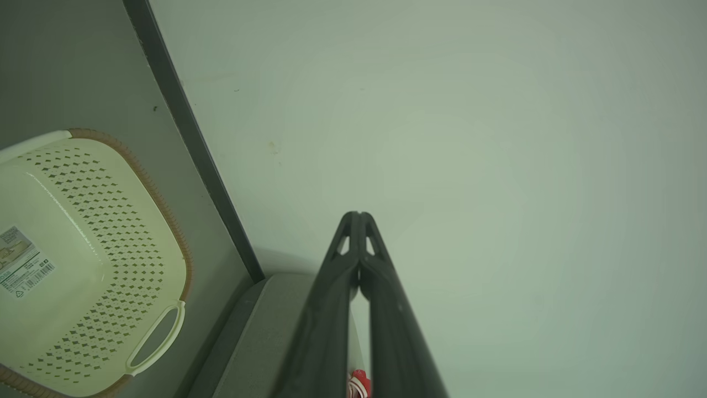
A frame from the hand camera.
The distance from the camera to the spot at (416, 156) is 58.9 centimeters.
The distance between the lens and the spot at (380, 70) is 50.0 centimeters.
The estimated depth of the spot at (317, 44) from the camera is 48.3 centimeters.
The distance from the camera to the spot at (258, 74) is 52.0 centimeters.
The z-distance from the camera to the spot at (152, 134) is 53.6 centimeters.
